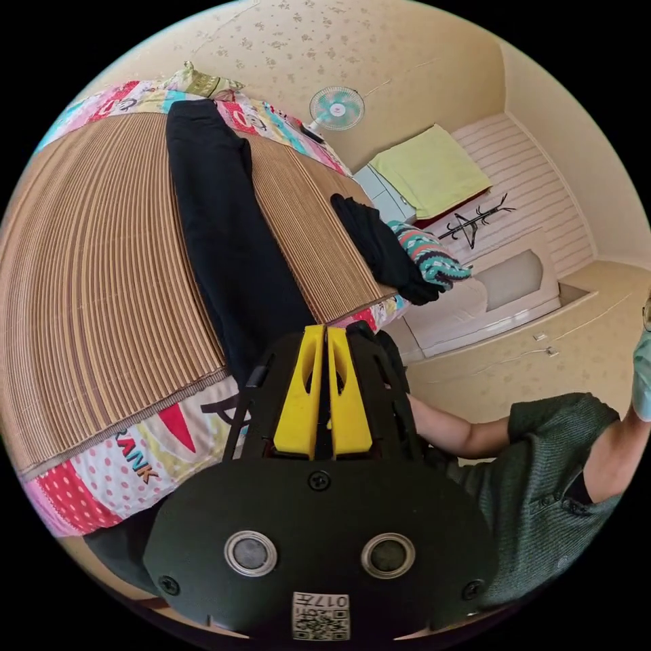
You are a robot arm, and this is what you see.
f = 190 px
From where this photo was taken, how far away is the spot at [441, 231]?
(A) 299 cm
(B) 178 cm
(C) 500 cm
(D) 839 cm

(B) 178 cm

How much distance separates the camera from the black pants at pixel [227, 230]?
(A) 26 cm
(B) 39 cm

(A) 26 cm

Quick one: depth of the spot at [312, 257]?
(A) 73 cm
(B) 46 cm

(B) 46 cm

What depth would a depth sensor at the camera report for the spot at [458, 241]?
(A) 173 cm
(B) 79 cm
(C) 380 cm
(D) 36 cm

(A) 173 cm

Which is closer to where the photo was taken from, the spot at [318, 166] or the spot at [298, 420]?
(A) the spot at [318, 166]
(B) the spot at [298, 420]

(B) the spot at [298, 420]

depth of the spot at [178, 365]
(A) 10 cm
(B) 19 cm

(B) 19 cm

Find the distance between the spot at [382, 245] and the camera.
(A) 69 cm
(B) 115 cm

(A) 69 cm

